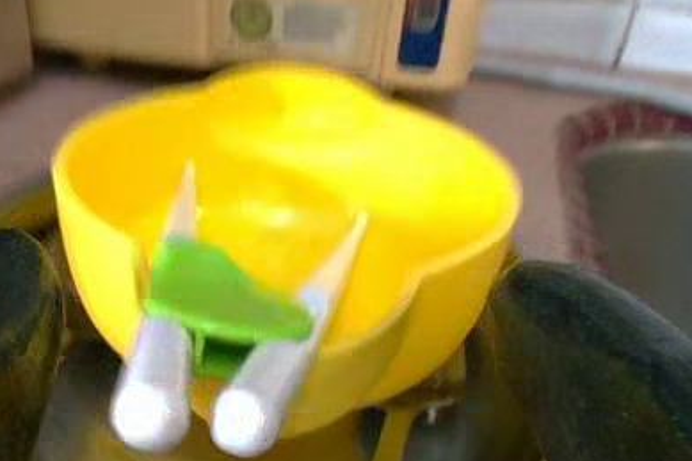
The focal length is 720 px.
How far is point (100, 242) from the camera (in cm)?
14.1
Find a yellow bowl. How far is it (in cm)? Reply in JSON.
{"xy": [296, 146], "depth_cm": 22.8}
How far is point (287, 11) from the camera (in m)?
0.321
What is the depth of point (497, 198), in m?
0.173
